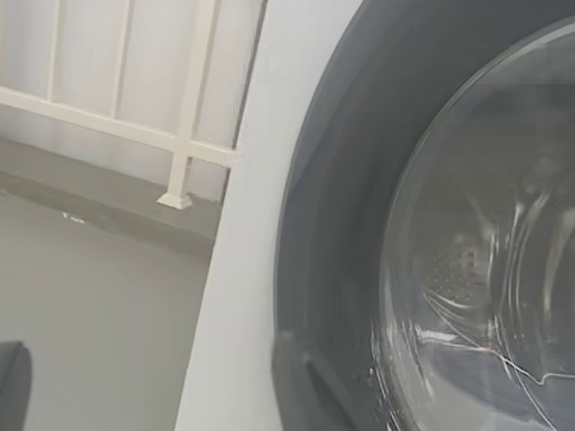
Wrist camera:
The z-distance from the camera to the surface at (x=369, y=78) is 49 cm.
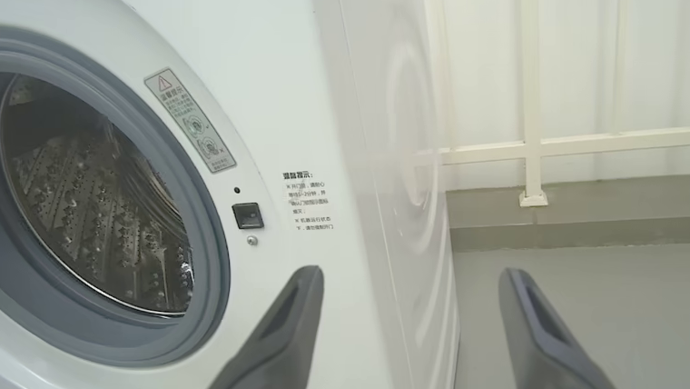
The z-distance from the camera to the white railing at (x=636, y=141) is 108 cm.
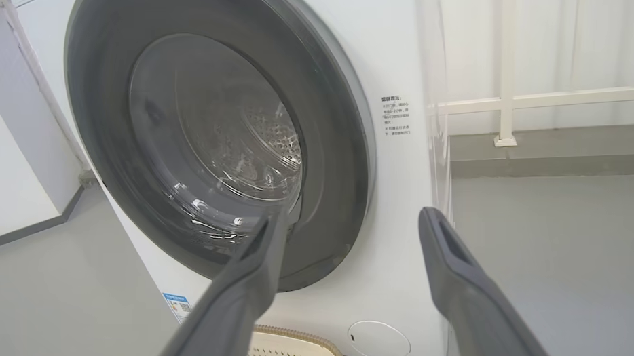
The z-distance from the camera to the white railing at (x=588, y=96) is 105 cm.
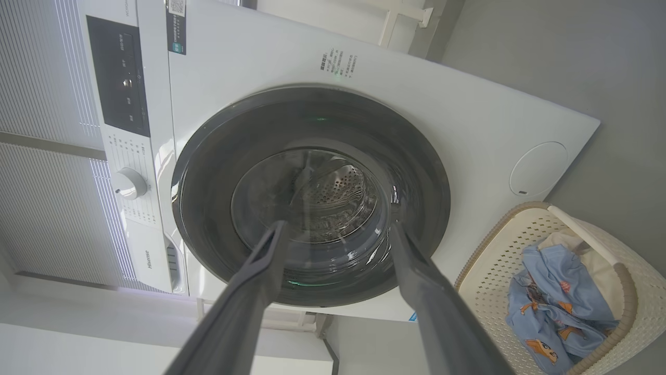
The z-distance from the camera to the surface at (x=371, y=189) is 49 cm.
